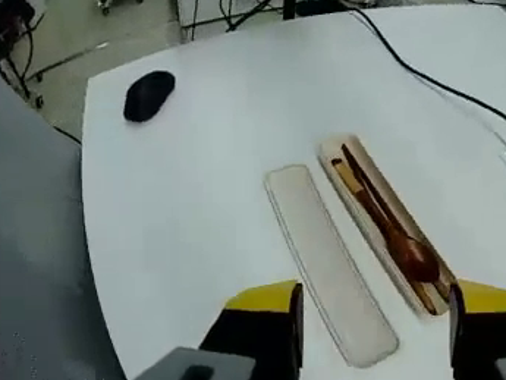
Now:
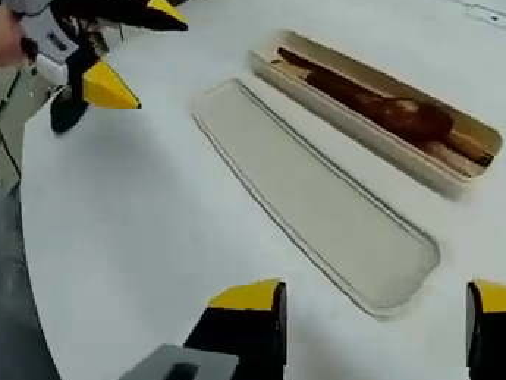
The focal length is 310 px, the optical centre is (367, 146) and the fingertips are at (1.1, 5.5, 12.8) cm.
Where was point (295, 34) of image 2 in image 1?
[358, 141]
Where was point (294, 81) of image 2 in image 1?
[347, 189]
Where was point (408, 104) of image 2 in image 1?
[417, 248]
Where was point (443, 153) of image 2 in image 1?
[427, 292]
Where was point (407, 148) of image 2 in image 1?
[402, 280]
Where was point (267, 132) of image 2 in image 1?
[317, 219]
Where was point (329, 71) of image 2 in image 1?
[374, 189]
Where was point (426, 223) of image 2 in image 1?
[397, 327]
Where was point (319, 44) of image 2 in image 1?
[372, 161]
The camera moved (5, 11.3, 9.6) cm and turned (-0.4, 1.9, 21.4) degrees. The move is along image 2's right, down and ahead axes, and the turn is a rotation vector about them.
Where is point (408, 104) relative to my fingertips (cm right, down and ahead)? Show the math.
In image 1: (417, 248)
Lens distortion: small
Corrected for the turn = (417, 248) rotated by (0.4, -1.9, -21.4) degrees = (440, 222)
Disparity in y = 222 - 104 = 118 px
Pixels from centre = 222 - 146 = 76 px
Depth = (focal length * move down - pixels from centre * move ahead) / disparity = (310 * 11.3 - 76 * 9.6) / 118 = (3503 - 729.6) / 118 = 2773.4 / 118 = 23.5 cm
Right of the camera = (x - centre x) * depth / focal length = (408 - 367) * 23.5 / 310 = 3.1 cm
Down from the camera = (y - centre y) * depth / focal length = (104 - 146) * 23.5 / 310 = -3.2 cm
Offset = (right, down, depth) - fingertips = (3.1, -3.2, 23.5) - (1.1, 5.5, 12.8) = (2.0, -8.7, 10.7) cm
Is that point where the fingertips would close? no
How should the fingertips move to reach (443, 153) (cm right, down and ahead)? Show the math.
In image 1: (427, 292)
Lens distortion: too large to triangulate
Depth by eye ≈ 21.0 cm
Right of the camera ≈ 5.3 cm
Down from the camera ≈ 0.5 cm
Offset = (right, down, depth) - fingertips = (5.3, 0.5, 21.0) - (1.1, 5.5, 12.8) = (4.2, -5.0, 8.2) cm
Is that point where the fingertips would close? no
